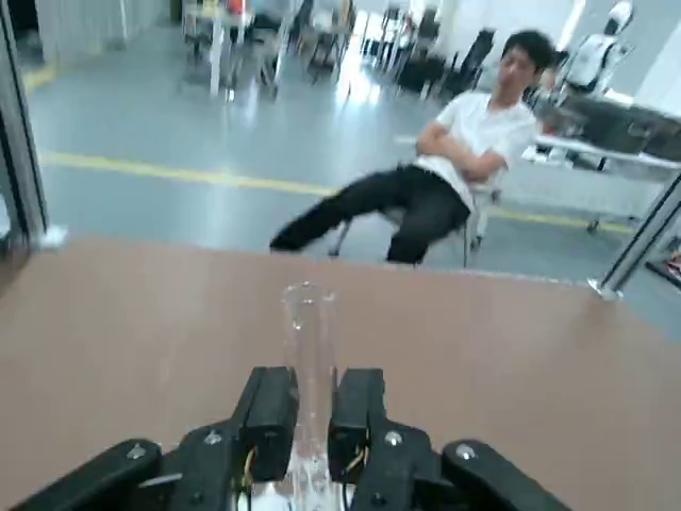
### Tell me whether the spot at (491, 55) is closer to the camera than the spot at (590, 258). (Y/N)
N.

### Find the depth of the spot at (387, 103).
The camera is 5.58 metres from the spot at (387, 103).

### depth from camera for the spot at (528, 207)
Approximately 3.44 metres.

### Is the camera more than 0.3 metres away from the spot at (650, 444)? (Y/N)
Y.

### Any idea how far the spot at (528, 207) is from the spot at (491, 55)?
Approximately 3.46 metres.

### Determine whether the spot at (368, 152) or the spot at (632, 210) is closer to the camera.
That would be the spot at (632, 210).

